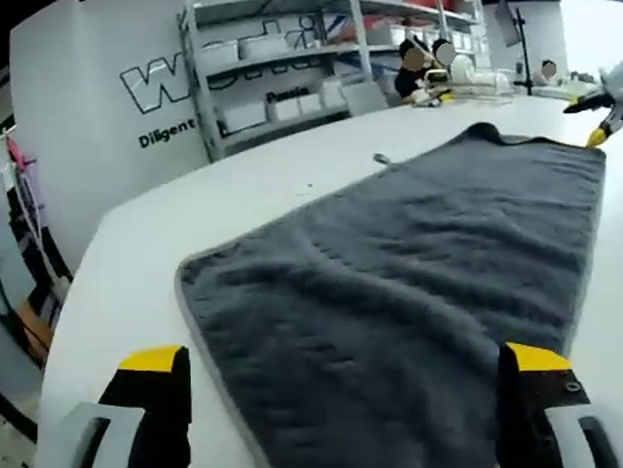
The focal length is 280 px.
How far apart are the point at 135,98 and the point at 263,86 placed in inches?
49.53

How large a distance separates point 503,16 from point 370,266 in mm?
2391

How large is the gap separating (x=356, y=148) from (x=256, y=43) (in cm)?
209.3

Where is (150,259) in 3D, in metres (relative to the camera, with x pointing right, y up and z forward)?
(-0.247, -0.039, 0.381)

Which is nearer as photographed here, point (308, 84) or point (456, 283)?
point (456, 283)

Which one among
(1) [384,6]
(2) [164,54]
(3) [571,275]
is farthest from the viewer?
(1) [384,6]

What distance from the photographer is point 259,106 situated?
7.408 ft

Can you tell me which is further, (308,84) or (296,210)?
(308,84)

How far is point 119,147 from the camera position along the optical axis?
1.962 m

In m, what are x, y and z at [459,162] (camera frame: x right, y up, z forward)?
(0.246, 0.121, 0.417)

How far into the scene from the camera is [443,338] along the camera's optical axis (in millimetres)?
160

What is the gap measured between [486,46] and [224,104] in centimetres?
439.7

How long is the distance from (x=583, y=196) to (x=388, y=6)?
10.790ft

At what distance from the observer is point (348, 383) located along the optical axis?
154mm

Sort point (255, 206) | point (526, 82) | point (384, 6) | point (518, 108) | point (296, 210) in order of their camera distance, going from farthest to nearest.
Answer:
1. point (384, 6)
2. point (526, 82)
3. point (518, 108)
4. point (255, 206)
5. point (296, 210)

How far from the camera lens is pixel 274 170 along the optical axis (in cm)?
63.5

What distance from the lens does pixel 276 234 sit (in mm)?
345

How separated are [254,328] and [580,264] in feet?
0.940

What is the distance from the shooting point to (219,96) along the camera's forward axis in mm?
2315

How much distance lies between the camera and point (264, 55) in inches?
83.02

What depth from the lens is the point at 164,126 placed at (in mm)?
2150

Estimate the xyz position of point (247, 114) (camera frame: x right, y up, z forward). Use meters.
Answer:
(-0.566, 1.012, 2.225)
